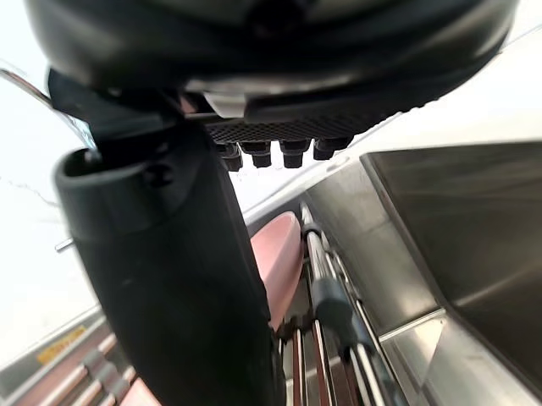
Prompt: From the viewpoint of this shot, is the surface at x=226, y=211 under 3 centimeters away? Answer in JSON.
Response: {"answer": false}

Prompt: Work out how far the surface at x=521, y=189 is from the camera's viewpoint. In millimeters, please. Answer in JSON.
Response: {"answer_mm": 191}

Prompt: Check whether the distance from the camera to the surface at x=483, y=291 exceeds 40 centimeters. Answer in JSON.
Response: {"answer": false}

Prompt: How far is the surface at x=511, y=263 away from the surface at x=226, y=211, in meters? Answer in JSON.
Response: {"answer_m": 0.264}

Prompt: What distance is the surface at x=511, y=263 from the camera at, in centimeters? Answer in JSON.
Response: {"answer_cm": 21.4}

